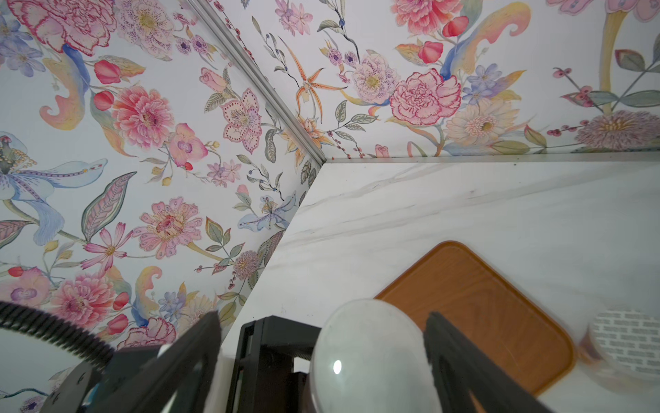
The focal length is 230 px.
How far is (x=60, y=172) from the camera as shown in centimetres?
47.3

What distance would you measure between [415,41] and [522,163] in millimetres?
311

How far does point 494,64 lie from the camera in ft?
1.297

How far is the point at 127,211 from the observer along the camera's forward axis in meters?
0.553

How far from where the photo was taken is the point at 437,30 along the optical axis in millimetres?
399

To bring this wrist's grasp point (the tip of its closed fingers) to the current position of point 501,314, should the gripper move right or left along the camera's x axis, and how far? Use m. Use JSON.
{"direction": "right", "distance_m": 0.275}

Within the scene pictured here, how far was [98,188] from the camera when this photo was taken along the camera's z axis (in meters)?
0.514

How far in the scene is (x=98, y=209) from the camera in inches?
20.35

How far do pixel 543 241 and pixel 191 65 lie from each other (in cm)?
85.4

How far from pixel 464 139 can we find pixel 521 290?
0.315 meters

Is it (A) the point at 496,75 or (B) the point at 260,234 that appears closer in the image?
(A) the point at 496,75

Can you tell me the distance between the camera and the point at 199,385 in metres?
0.082

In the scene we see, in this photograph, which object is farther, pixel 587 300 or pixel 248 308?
pixel 248 308

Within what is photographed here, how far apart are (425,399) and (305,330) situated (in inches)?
3.93

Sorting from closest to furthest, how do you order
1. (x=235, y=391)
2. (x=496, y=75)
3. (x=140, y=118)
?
(x=235, y=391) < (x=496, y=75) < (x=140, y=118)

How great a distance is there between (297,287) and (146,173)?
1.533 ft

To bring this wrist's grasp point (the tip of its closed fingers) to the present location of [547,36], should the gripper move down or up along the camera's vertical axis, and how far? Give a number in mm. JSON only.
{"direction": "up", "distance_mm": 271}

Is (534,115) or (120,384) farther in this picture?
(534,115)

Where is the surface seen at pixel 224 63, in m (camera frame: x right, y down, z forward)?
(-0.286, -0.367, 0.678)

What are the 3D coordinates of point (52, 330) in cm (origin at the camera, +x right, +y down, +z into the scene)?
(-13.0, 6.0, 11.1)

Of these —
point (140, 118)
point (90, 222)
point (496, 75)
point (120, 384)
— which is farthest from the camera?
point (140, 118)

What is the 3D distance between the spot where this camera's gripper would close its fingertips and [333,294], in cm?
48.2

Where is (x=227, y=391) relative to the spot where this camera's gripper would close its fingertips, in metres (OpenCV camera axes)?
(-0.065, 0.072, 0.061)

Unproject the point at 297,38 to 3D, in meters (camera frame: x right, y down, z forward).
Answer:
(-0.059, -0.357, 0.556)

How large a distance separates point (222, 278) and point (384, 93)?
0.683 meters

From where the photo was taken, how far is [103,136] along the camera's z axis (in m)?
0.512

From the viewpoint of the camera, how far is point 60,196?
18.72 inches
